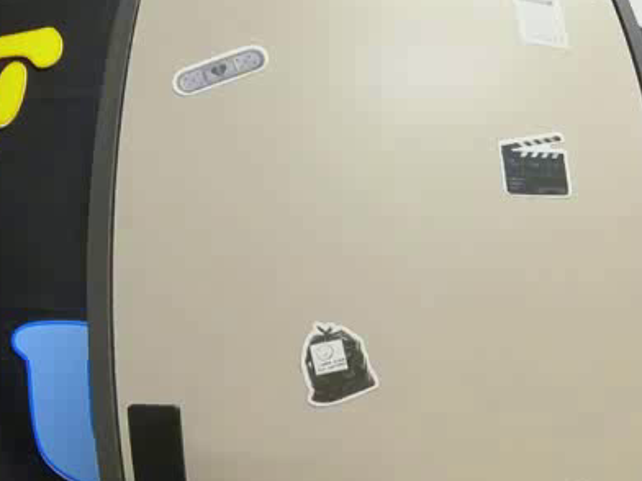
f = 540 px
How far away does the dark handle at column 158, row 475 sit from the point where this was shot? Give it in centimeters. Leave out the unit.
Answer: 25.5
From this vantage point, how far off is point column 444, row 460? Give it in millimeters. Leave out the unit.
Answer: 256
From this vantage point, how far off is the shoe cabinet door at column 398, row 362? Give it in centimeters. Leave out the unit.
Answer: 26.6
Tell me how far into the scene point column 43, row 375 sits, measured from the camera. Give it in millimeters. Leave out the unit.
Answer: 660
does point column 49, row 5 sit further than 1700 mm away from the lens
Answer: No.
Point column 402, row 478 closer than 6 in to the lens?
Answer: No.
